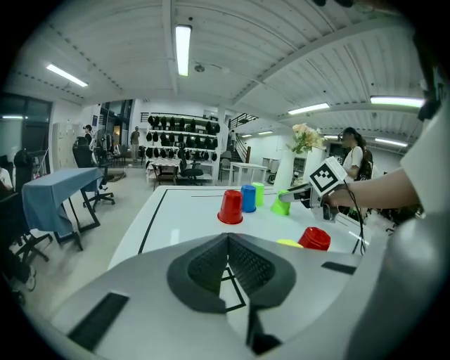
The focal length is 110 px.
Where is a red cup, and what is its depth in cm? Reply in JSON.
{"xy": [230, 214], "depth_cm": 26.4}
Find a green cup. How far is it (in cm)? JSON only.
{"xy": [280, 208], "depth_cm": 33.6}
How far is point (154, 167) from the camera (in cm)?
201.4
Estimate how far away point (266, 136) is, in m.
4.64
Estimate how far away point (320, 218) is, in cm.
22.8
